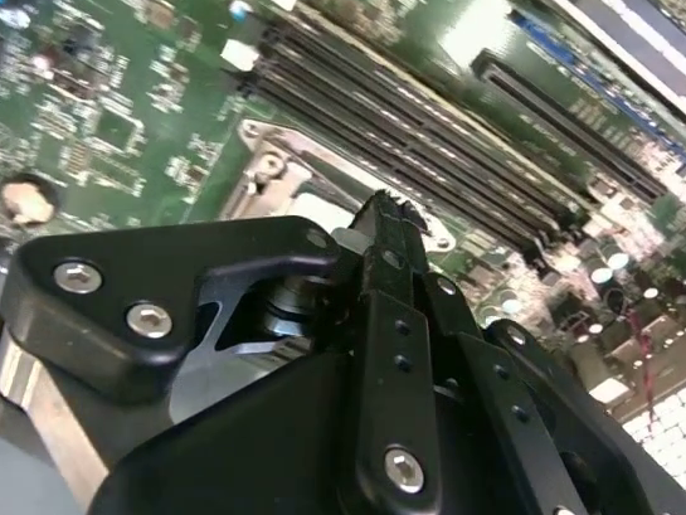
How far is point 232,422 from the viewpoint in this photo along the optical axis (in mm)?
66

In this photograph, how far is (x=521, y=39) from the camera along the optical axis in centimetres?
16.8

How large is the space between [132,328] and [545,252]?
6.96 inches

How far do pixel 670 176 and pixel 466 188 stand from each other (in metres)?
0.082

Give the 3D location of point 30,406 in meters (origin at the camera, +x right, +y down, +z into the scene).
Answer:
(-0.045, 0.021, 0.072)

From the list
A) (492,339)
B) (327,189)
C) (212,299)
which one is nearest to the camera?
(212,299)

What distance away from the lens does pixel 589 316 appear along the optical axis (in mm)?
231

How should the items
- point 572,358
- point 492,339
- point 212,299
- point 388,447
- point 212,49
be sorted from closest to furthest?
point 388,447 → point 212,299 → point 492,339 → point 212,49 → point 572,358

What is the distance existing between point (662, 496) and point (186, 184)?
186 millimetres

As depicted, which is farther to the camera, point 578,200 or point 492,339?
point 578,200

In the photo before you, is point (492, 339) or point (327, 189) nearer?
point (492, 339)

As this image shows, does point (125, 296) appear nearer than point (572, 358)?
Yes

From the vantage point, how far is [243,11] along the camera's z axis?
0.159 m

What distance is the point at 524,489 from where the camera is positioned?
67 millimetres

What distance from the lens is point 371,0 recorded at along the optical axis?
164 mm

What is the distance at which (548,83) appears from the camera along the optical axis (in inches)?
6.95

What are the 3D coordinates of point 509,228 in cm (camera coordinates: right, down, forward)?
(7.0, -1.2, 21.0)

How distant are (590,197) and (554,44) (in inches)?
2.57

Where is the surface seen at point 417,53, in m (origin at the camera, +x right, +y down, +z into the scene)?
(0.026, -0.071, 0.173)

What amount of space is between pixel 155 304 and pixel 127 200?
0.157 metres

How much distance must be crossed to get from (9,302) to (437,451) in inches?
2.44

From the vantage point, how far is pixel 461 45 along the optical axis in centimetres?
17.1

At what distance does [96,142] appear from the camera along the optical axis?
19.9 cm
